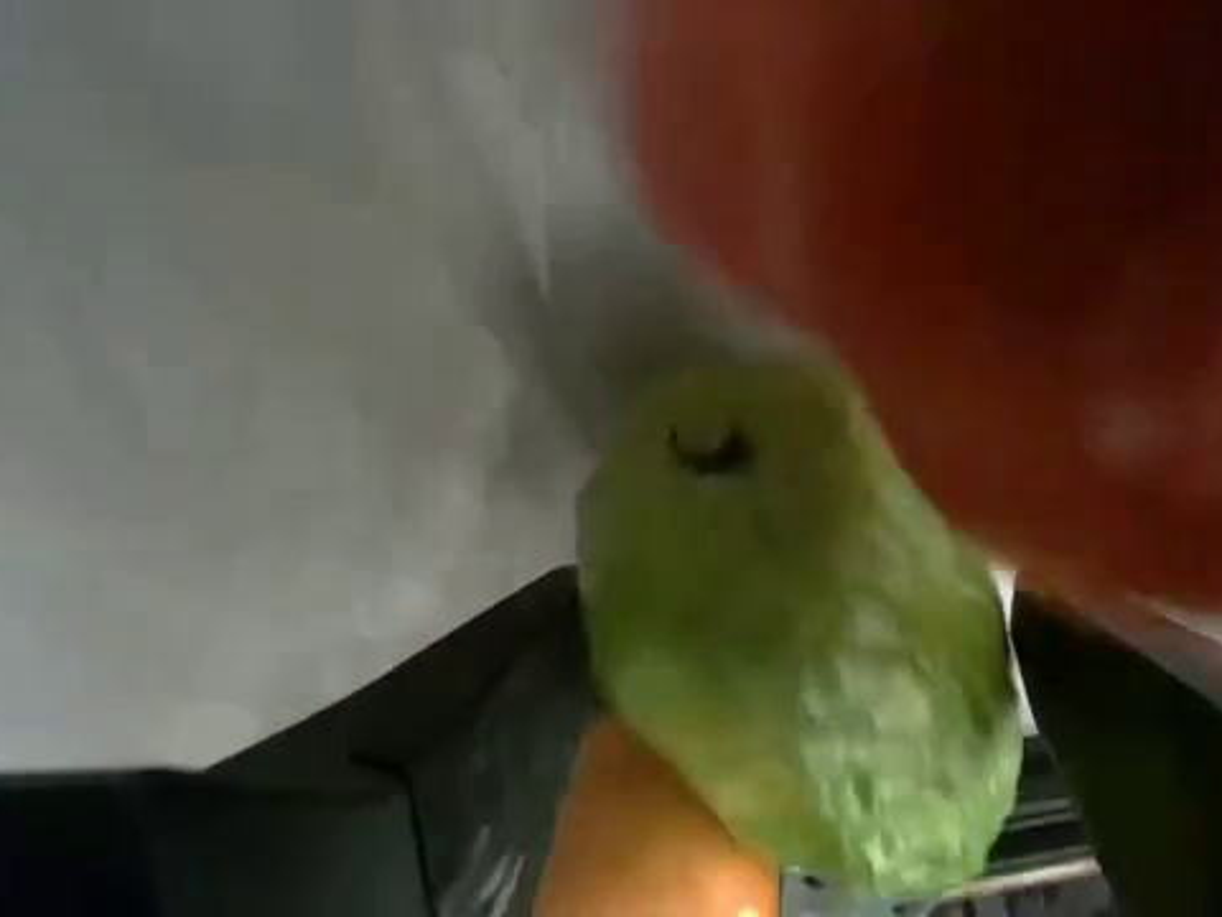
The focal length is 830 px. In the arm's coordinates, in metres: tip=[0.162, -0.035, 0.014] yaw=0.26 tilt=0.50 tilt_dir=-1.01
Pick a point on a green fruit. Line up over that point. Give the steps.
Green fruit: at (795, 648)
Spot straight below the gripper: (807, 606)
Offset right in the picture ≈ -0.006 m
Offset up in the picture ≈ 0.016 m, ignoring height (the point only appears below the landing spot because of the viewpoint)
Picture right, in the arm's axes = (cos(yaw), sin(yaw)) = (cos(0.26), sin(0.26)) = (0.966, 0.257)
Picture up, in the arm's axes = (-sin(yaw), cos(yaw)) = (-0.257, 0.966)
Move = offset right × picture right + offset up × picture up = -0.006 × (0.966, 0.257) + 0.016 × (-0.257, 0.966) = (-0.010, 0.014) m
Target = tip + move = (0.162, -0.035) + (-0.010, 0.014) = (0.152, -0.021) m
Distance to move = √((-0.010)² + 0.014²) = 0.017 m
Lined up to begin with (within 0.02 m)? 0.017 < 0.02, so yes
